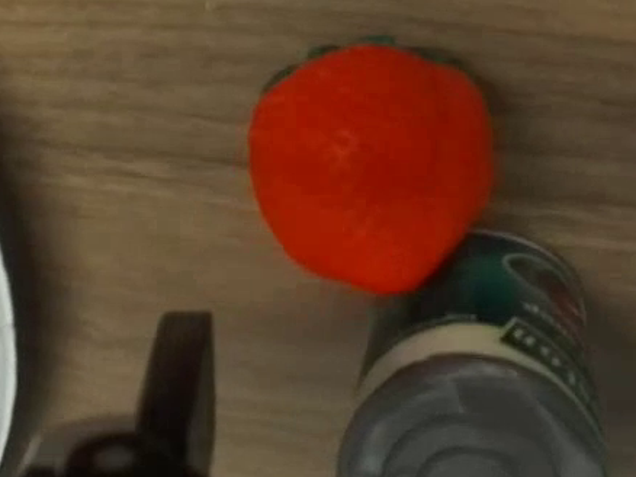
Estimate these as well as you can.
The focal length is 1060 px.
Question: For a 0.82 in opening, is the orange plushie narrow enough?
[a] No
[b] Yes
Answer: a

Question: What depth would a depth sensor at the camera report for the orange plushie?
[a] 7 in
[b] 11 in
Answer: a

